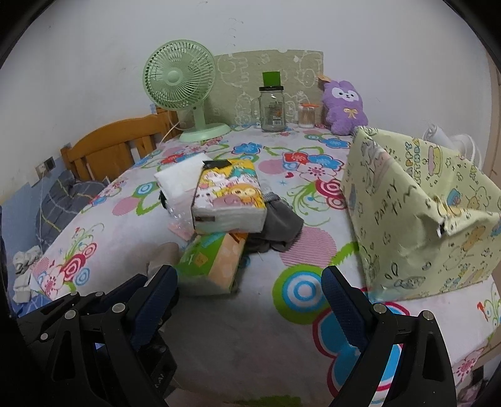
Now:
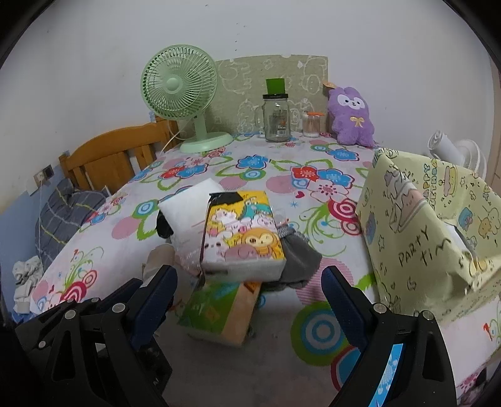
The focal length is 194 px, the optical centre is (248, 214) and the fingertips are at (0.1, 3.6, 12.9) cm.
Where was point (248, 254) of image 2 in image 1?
[233, 201]
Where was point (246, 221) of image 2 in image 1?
[233, 179]
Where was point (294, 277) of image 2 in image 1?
[276, 236]
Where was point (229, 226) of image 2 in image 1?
[219, 183]
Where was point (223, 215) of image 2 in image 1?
[214, 175]
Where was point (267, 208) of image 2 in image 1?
[252, 172]
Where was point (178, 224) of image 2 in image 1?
[172, 191]
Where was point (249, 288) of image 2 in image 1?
[234, 237]
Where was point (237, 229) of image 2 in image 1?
[225, 185]
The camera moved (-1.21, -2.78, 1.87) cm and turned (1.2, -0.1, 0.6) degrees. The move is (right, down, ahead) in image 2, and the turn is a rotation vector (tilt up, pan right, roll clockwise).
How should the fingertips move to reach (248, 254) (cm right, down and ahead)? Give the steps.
Same point in image 1: (233, 201)
Lens distortion: small
With the camera's turn undone = (233, 201) rotated by (-1.2, 0.1, -0.6) degrees = (233, 205)
Shift in y = 205 - 254 = -49 px
Pixels from centre = 205 - 214 = -9 px
Depth = (focal length * move down - pixels from centre * move ahead) / shift = (194 * (-2.78) - (-9) * 1.87) / (-49) = (-539.32 - (-16.83)) / (-49) = -522.49 / (-49) = 10.7 cm
Right of the camera = (x - centre x) * depth / focal length = (248 - 248) * 10.7 / 194 = 0.0 cm
Down from the camera = (y - centre y) * depth / focal length = (254 - 214) * 10.7 / 194 = 2.2 cm
Offset = (right, down, depth) - fingertips = (0.0, 2.2, 10.7) - (0.1, 3.6, 12.9) = (-0.1, -1.4, -2.2) cm
If I closed now, would that point be between the fingertips? no
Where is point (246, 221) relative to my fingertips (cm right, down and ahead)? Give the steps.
Same point in image 1: (233, 179)
Lens distortion: small
With the camera's turn undone = (233, 179) rotated by (-1.2, 0.1, -0.6) degrees = (233, 183)
Shift in y = 183 - 221 = -38 px
Pixels from centre = 183 - 214 = -31 px
Depth = (focal length * move down - pixels from centre * move ahead) / shift = (194 * (-2.78) - (-31) * 1.87) / (-38) = (-539.32 - (-57.97)) / (-38) = -481.35 / (-38) = 12.7 cm
Right of the camera = (x - centre x) * depth / focal length = (246 - 248) * 12.7 / 194 = -0.1 cm
Down from the camera = (y - centre y) * depth / focal length = (221 - 214) * 12.7 / 194 = 0.5 cm
Offset = (right, down, depth) - fingertips = (-0.1, 0.5, 12.7) - (0.1, 3.6, 12.9) = (-0.2, -3.1, -0.2) cm
If I closed now, would that point be between the fingertips? no
